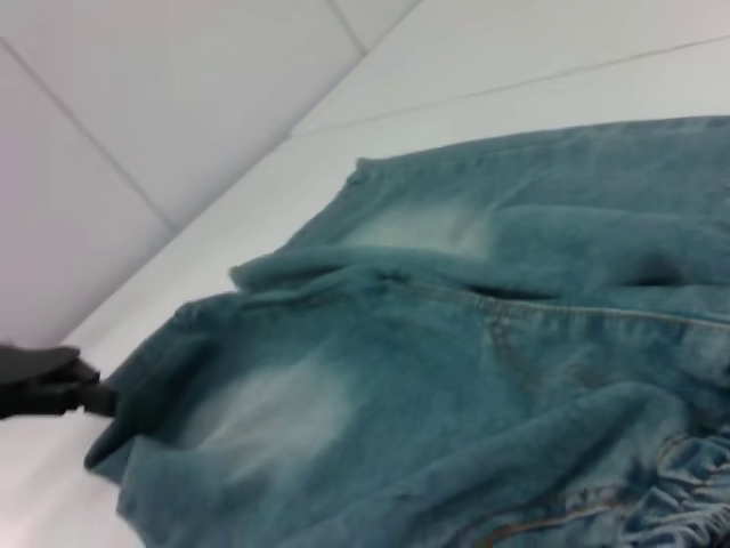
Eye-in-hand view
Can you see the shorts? Yes.
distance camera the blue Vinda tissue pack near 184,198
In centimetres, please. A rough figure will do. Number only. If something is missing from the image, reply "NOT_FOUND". NOT_FOUND
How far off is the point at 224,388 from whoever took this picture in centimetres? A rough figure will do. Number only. 49
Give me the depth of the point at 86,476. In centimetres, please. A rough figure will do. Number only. 51
